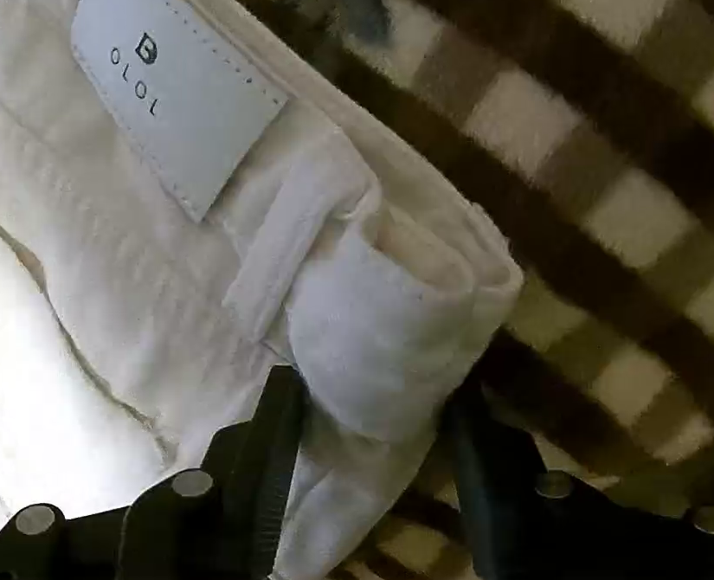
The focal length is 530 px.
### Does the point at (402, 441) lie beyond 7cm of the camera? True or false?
True

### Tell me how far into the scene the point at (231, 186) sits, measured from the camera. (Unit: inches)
4.8in

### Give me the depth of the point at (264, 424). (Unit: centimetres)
9.7cm

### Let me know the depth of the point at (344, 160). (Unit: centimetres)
10.3cm

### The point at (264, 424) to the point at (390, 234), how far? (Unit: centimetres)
4.3cm

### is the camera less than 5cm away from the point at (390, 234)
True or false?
False

